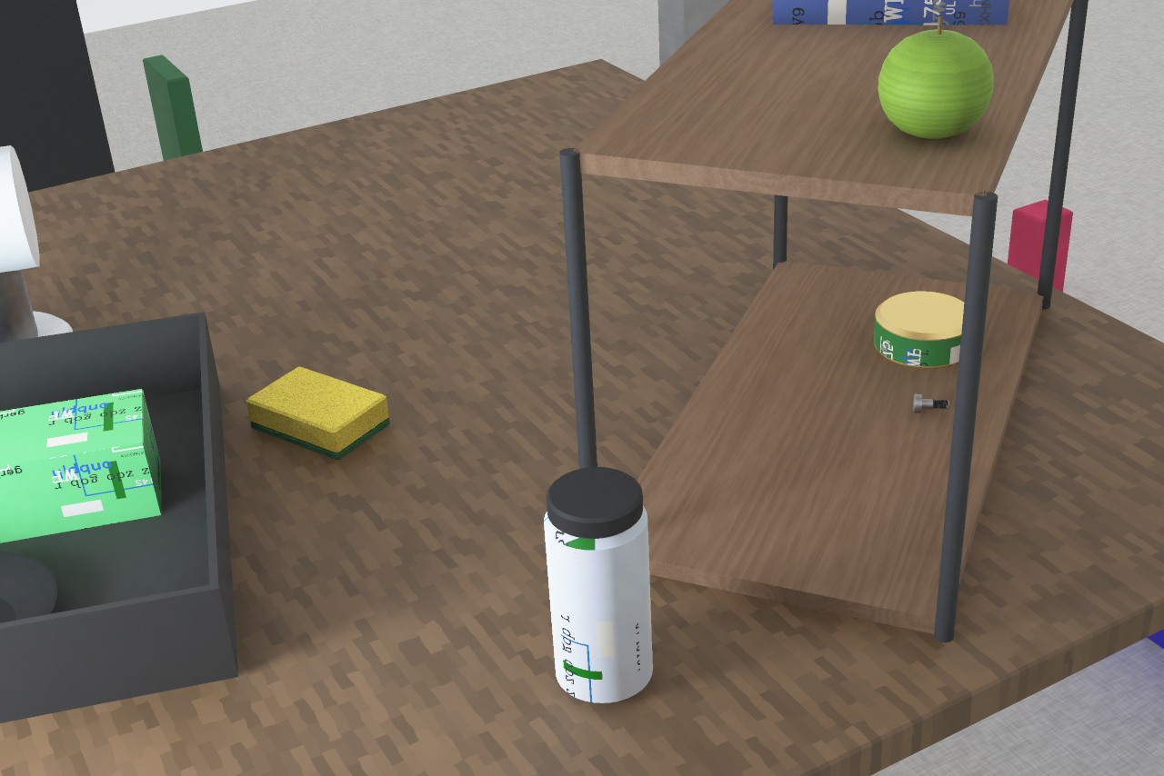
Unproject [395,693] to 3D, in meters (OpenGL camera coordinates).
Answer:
(-0.122, -0.200, -0.968)

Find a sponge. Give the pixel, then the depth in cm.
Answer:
(318, 412), 122.2 cm

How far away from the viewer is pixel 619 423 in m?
1.238

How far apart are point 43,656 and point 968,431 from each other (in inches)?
23.52

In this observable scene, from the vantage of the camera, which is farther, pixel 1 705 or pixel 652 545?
pixel 652 545

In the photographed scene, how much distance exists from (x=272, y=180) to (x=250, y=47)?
11.288 feet

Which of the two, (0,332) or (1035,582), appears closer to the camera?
(1035,582)

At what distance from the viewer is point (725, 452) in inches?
46.05

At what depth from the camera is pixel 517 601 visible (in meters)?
1.044

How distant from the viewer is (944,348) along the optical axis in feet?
4.098

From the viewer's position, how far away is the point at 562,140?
1.798m

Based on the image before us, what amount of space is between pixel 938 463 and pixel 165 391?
66.5cm

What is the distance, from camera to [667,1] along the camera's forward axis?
4.040m

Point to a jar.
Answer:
(599, 584)

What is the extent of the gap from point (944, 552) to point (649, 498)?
249mm

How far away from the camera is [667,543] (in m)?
1.071

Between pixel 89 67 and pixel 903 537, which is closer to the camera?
pixel 903 537

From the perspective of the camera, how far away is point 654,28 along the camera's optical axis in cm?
492.8

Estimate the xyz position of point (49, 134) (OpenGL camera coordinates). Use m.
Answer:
(-1.125, 0.535, -3.138)
